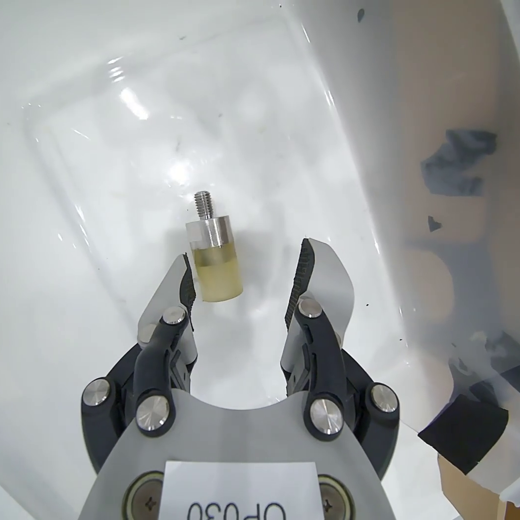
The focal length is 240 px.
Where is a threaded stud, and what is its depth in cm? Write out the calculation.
Location: (214, 261)
Edge pixels: (200, 191), (223, 300)
Apparent size = √((223 - 200)² + (300 - 191)²) = 111 px
Physical size ≈ 6.2 cm
Distance = focal length · physical size / apparent size = 240 · 6.2 / 111 = 13.4 cm
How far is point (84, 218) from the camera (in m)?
0.140
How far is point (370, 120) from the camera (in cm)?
12.7
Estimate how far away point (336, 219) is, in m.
0.152
